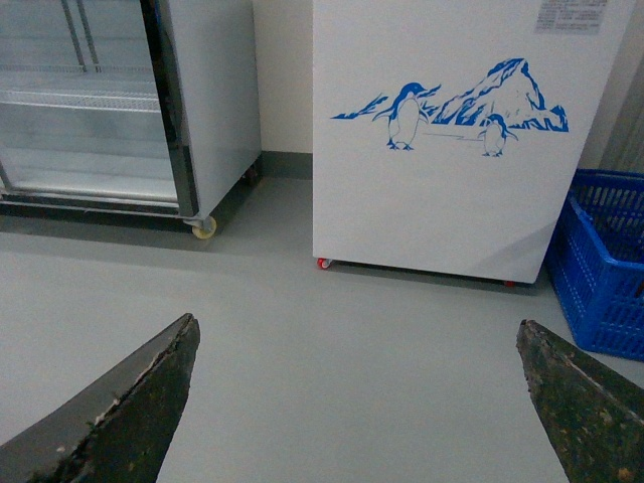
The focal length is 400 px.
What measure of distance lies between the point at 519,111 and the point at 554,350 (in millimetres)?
718

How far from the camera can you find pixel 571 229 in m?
0.82

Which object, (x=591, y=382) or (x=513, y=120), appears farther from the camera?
(x=513, y=120)

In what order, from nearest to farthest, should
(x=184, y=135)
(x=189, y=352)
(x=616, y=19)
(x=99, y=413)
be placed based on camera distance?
(x=99, y=413), (x=189, y=352), (x=616, y=19), (x=184, y=135)

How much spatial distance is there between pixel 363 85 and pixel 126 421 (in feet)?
2.42

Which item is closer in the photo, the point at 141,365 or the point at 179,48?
the point at 141,365

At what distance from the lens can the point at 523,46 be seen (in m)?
0.64

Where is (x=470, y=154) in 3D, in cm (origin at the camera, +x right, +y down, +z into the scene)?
(28.1, -17.6, 75.6)

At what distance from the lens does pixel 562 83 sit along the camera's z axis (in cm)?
65.2

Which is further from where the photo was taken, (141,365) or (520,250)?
(520,250)

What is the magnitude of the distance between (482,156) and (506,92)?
0.12 m

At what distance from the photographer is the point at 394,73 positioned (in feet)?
2.30

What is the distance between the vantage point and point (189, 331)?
0.09m

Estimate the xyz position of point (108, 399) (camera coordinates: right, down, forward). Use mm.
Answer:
(-36, 26, 68)

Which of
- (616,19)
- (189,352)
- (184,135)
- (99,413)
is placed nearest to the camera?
(99,413)

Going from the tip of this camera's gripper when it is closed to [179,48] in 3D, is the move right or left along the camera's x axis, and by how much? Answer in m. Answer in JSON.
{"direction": "left", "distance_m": 0.282}

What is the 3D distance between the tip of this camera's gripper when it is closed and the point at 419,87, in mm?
695

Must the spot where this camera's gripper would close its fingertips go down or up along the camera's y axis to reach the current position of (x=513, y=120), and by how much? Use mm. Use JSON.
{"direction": "up", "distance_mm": 244}

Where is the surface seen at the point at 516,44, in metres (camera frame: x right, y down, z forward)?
(0.314, -0.326, 0.639)

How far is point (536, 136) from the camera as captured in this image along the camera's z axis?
70.6 cm

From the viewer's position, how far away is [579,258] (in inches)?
30.82

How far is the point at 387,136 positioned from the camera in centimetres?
76.6

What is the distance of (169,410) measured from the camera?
0.09m

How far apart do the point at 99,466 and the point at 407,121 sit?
0.76 m

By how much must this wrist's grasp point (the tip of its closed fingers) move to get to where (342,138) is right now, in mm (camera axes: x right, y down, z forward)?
(33, -237, 691)

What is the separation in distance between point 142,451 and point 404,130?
29.51 inches

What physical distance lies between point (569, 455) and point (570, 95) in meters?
0.74
